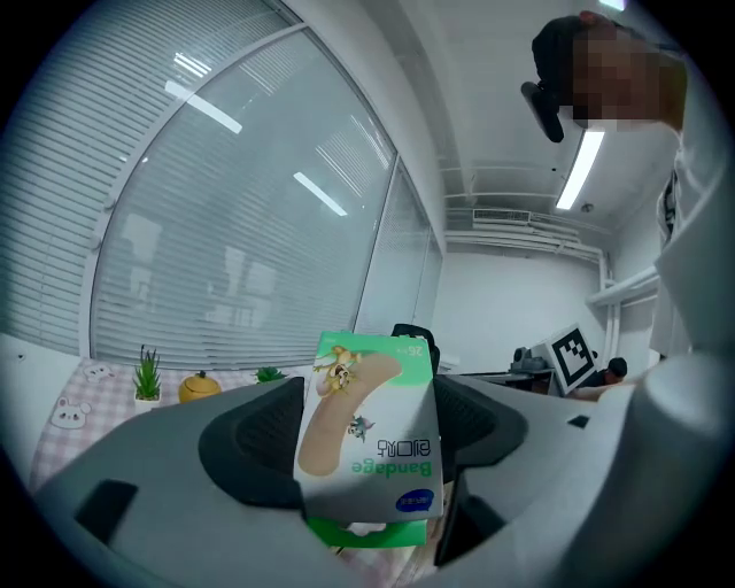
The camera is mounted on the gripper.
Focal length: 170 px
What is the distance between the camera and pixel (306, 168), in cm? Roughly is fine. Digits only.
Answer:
59
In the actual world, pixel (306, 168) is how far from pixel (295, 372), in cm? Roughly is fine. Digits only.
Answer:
82
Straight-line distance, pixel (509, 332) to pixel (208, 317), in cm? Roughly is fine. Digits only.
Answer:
326
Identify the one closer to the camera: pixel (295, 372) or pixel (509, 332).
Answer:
pixel (295, 372)
